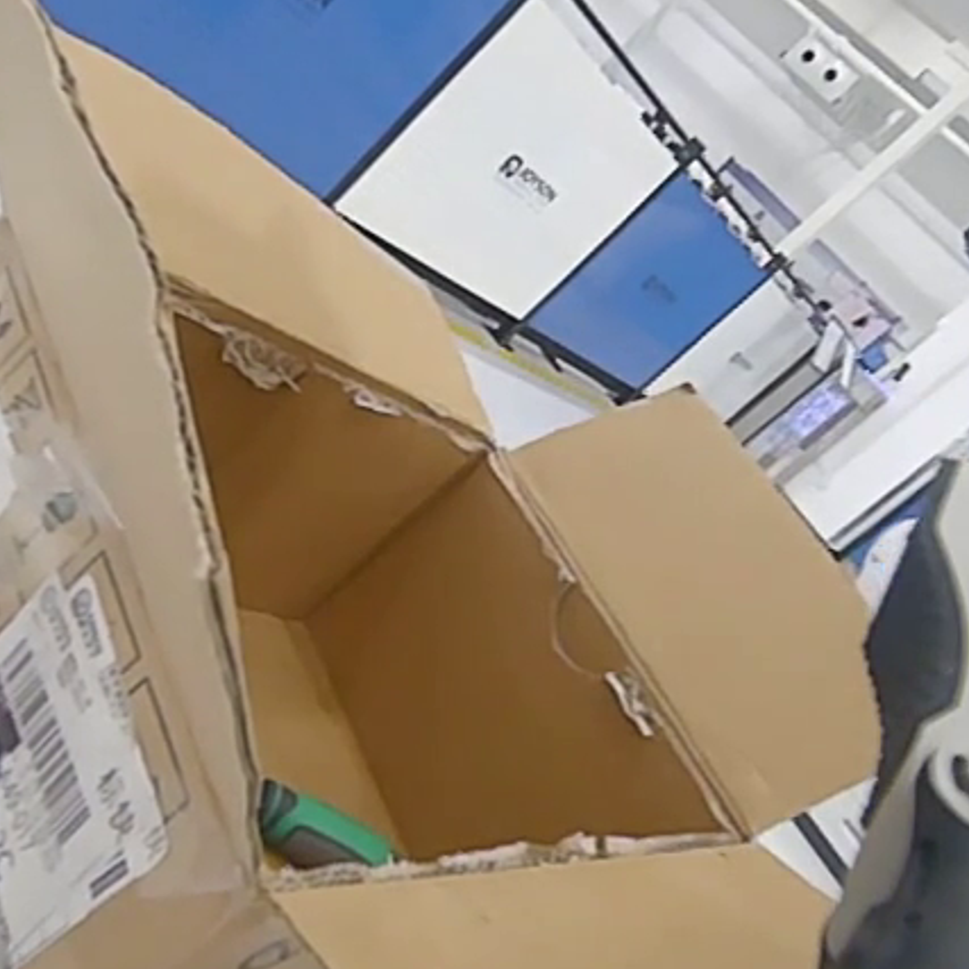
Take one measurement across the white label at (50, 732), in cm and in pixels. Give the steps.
Real size ≈ 7.5 cm
Edges: (21, 610), (92, 906)
Apparent size = √((92 − 21)² + (906 − 610)²) = 304 px
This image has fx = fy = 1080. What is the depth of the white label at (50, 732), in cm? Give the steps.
Distance from the camera = focal length × real size / apparent size = 1080 × 7.5 / 304 = 26.6 cm
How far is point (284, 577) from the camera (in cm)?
58.3
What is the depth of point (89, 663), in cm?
26.3
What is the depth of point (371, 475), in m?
0.549
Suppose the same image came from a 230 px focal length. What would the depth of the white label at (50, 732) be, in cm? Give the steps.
Distance from the camera = focal length × real size / apparent size = 230 × 7.5 / 304 = 5.7 cm
